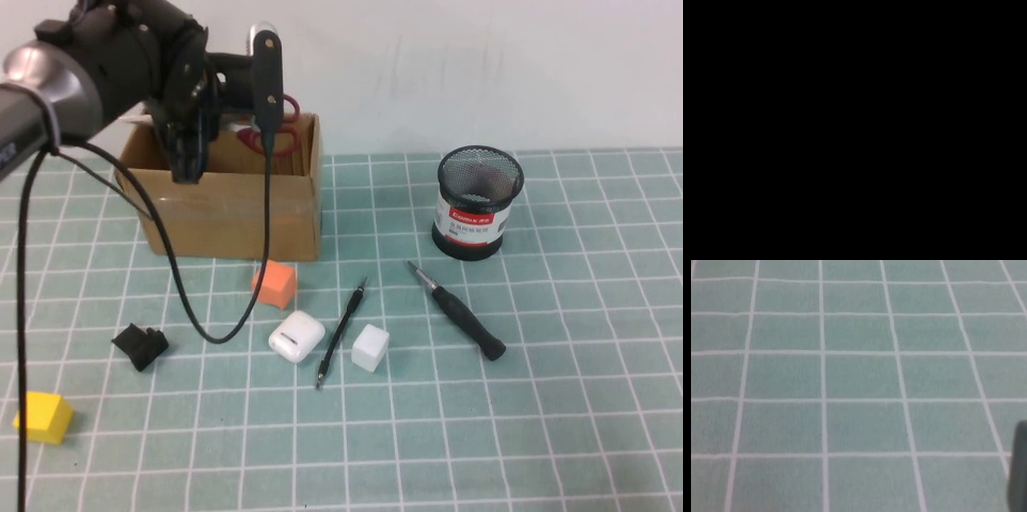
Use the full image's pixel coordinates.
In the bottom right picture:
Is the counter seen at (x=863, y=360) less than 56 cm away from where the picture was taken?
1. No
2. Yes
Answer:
2
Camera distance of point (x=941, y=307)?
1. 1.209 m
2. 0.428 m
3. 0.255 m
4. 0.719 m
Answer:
2
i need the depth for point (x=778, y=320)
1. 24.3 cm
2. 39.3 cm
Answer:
2
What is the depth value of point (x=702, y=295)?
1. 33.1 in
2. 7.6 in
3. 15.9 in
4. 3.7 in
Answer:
3
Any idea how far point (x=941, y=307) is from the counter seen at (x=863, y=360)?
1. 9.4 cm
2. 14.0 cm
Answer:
1
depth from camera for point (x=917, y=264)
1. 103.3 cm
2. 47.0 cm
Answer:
2
